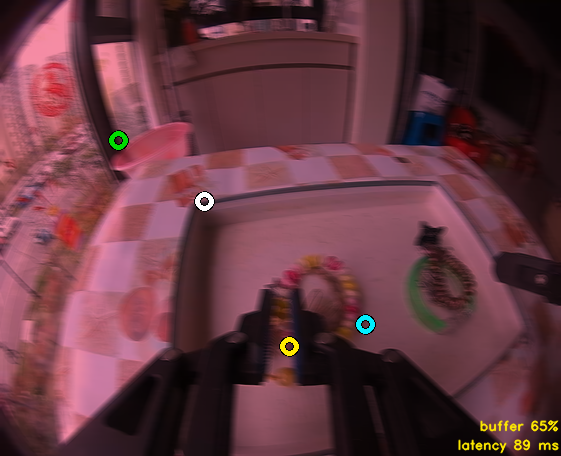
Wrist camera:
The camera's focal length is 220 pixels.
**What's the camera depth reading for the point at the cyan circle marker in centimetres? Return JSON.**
{"result_cm": 14.7}

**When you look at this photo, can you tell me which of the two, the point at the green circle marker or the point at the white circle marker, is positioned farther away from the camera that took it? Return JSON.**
{"result": "point at the green circle marker"}

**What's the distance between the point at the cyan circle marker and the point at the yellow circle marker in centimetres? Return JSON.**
{"result_cm": 6.1}

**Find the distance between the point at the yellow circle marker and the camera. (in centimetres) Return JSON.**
{"result_cm": 13.0}

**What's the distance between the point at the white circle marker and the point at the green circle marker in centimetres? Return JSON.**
{"result_cm": 99.3}

